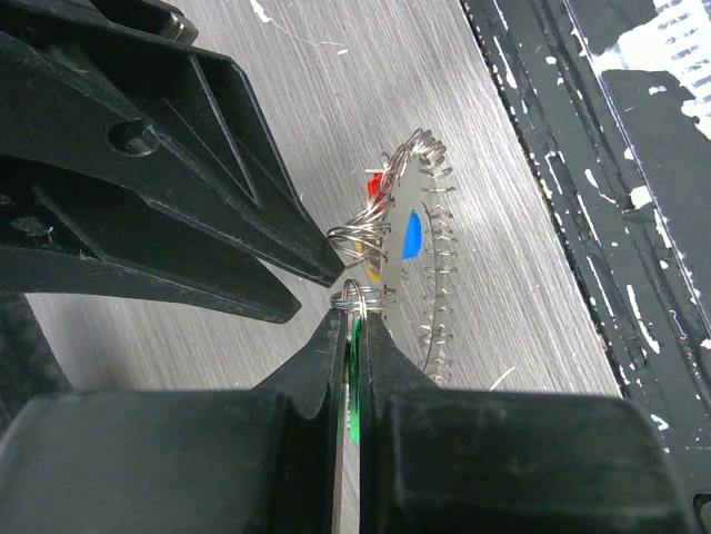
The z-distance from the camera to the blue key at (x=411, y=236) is 197 millimetres.
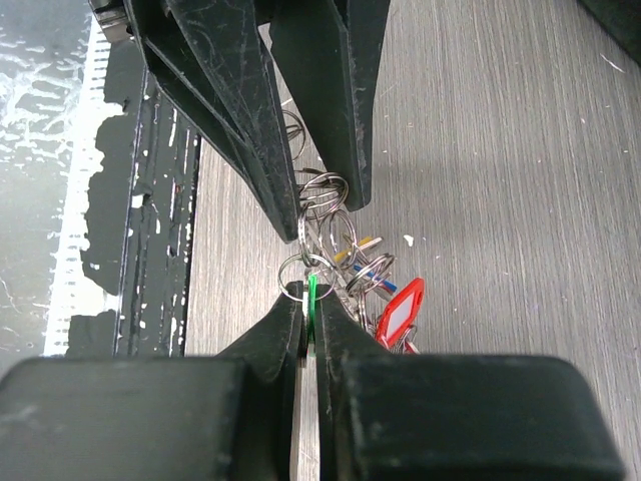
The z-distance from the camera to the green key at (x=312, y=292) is 126 millimetres.
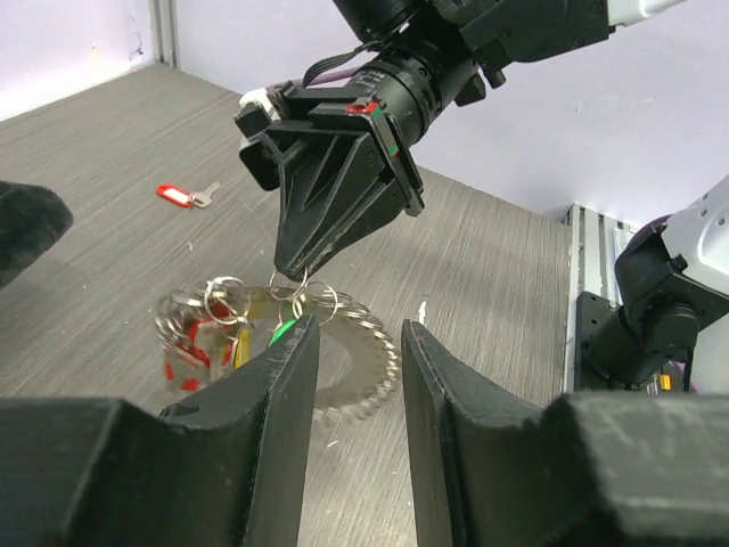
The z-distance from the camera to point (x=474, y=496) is 60 millimetres.
